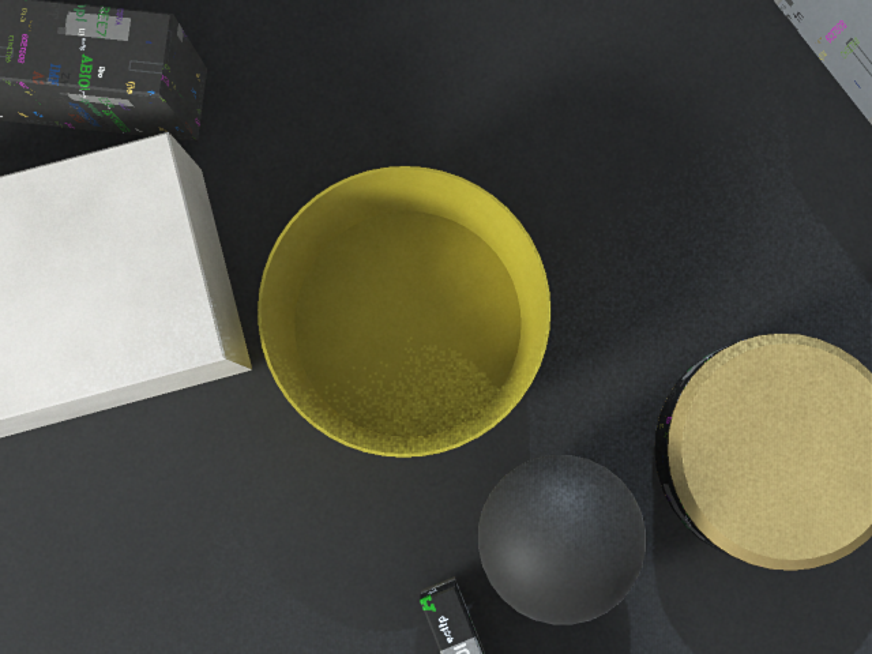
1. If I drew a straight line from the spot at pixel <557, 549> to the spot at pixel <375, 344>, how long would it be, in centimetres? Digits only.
11.4
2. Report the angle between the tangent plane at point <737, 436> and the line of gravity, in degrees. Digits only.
90
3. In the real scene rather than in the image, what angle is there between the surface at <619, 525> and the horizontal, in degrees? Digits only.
38
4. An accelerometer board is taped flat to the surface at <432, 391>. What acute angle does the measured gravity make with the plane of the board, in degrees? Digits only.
90
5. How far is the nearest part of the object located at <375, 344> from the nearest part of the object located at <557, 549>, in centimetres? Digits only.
1.8
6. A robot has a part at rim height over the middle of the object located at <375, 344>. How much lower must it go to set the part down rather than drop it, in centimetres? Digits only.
4.4
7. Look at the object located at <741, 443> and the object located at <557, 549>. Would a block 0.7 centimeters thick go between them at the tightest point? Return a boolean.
True
